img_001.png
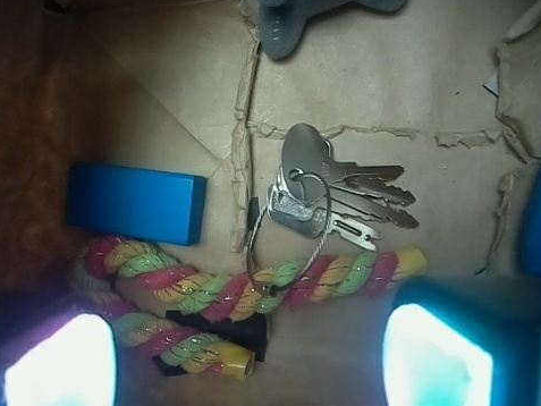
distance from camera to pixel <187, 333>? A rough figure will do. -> About 16 cm
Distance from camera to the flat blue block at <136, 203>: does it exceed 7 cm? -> Yes
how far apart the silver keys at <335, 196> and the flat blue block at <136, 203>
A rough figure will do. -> About 8 cm
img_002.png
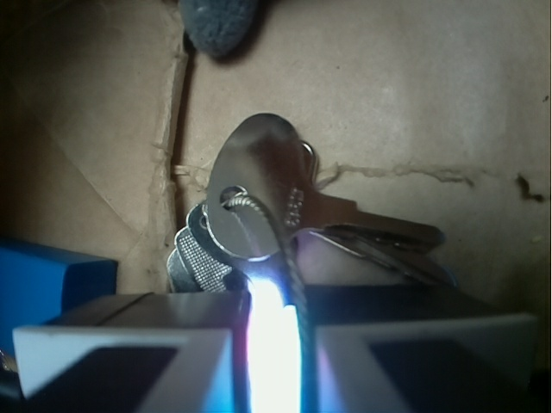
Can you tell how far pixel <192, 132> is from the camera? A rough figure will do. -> About 7 cm
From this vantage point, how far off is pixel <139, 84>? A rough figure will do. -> About 8 cm
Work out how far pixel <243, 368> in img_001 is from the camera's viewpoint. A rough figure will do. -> About 15 cm
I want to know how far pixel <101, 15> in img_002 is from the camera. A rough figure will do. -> About 8 cm
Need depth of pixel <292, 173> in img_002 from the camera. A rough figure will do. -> About 7 cm
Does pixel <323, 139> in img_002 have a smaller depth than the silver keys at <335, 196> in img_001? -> Yes
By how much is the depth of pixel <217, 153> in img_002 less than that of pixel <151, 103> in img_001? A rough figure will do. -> 9 cm
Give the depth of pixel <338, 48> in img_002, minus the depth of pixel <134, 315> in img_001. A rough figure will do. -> -10 cm
